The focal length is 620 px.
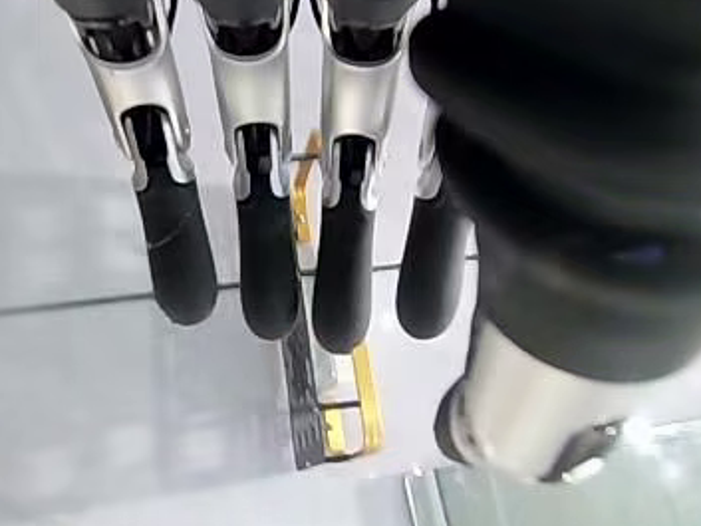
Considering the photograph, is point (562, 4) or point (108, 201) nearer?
point (562, 4)

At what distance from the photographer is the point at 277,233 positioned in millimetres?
142

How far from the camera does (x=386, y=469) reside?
586 mm

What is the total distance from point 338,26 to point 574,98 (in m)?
0.07

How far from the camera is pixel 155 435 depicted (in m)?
0.54

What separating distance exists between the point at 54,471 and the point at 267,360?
0.20 metres

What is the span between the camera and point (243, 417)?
0.57 metres

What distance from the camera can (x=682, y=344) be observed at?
3.08 inches

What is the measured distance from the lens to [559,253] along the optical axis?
0.227 feet

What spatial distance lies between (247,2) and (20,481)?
1.725 ft

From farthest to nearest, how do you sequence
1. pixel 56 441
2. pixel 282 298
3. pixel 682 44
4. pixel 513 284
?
1. pixel 56 441
2. pixel 282 298
3. pixel 513 284
4. pixel 682 44

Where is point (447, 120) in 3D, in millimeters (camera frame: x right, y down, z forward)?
(11, -17, 75)

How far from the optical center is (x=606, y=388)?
0.298 ft

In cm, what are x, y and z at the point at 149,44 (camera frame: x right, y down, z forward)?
(-3.7, -4.0, 11.1)

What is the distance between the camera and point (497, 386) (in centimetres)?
10.2

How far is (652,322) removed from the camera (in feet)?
0.24

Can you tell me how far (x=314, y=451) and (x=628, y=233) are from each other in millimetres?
517

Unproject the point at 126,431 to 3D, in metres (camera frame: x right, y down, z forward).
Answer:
(-0.197, 0.148, 0.536)

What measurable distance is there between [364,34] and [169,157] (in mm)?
48

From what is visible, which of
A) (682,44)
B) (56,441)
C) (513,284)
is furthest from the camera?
(56,441)

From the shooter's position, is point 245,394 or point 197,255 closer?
point 197,255

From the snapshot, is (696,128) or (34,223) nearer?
(696,128)
